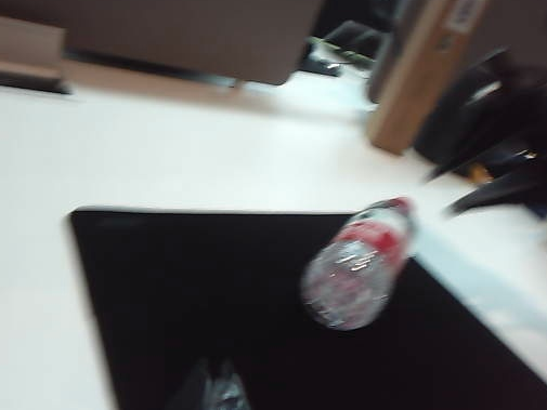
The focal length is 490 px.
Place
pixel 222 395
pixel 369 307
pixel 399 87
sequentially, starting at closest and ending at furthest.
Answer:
pixel 222 395
pixel 369 307
pixel 399 87

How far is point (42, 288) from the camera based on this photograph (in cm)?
32.5

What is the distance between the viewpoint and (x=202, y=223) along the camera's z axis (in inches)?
17.90

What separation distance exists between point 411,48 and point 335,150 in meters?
0.220

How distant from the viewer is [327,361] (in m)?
0.360

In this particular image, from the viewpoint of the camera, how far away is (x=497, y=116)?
40.9 cm

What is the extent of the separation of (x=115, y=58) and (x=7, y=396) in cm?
62.8

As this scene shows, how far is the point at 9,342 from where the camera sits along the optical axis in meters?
0.283

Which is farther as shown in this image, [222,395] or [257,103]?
[257,103]

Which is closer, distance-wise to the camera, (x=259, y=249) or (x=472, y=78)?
(x=259, y=249)

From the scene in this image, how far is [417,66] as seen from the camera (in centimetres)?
79.6

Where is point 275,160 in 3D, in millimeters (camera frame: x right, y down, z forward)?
(3, -59, 654)

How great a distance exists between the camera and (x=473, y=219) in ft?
2.402

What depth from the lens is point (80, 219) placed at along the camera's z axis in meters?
0.398

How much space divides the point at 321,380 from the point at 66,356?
0.165 m

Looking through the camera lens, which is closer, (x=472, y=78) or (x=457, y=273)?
(x=457, y=273)

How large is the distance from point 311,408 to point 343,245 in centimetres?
12.7

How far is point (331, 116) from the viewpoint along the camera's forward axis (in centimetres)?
94.4

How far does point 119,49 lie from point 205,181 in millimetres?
314

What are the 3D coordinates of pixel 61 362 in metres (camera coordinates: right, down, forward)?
(-0.122, 0.091, 0.285)

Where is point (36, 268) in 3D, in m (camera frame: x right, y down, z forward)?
(-0.163, 0.044, 0.338)

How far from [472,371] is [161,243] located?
275 mm

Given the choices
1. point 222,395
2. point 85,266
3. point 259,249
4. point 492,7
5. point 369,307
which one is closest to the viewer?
point 222,395
